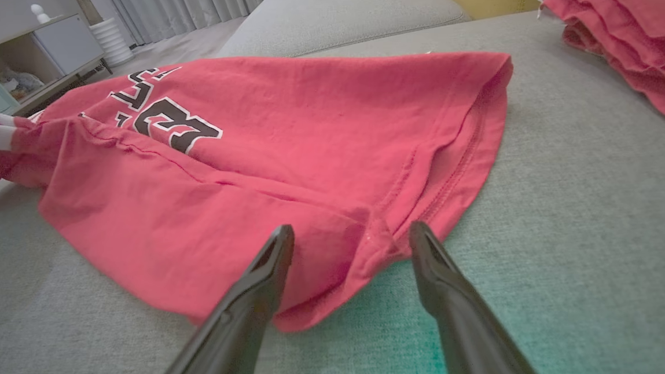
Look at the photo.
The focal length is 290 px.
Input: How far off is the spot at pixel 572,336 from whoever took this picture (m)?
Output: The spot at pixel 572,336 has a depth from the camera of 0.092 m.
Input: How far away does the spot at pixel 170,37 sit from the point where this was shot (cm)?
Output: Relative to the camera, the spot at pixel 170,37 sits at a depth of 338.3 cm.
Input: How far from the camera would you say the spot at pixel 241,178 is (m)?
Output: The spot at pixel 241,178 appears at a camera distance of 0.147 m.
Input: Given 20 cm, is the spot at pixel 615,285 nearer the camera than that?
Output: yes
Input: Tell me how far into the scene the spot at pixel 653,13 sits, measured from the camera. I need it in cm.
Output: Looking through the camera, the spot at pixel 653,13 is about 16.3 cm away.
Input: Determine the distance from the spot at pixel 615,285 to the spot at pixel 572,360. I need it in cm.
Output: In the real scene, the spot at pixel 615,285 and the spot at pixel 572,360 are separated by 3.6 cm, point to point.
